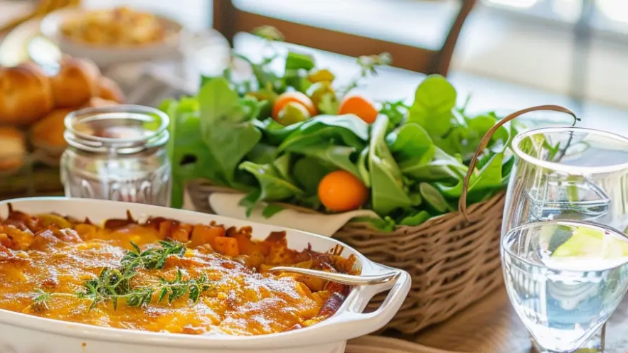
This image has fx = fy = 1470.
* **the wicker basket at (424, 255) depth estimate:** 1095 millimetres.
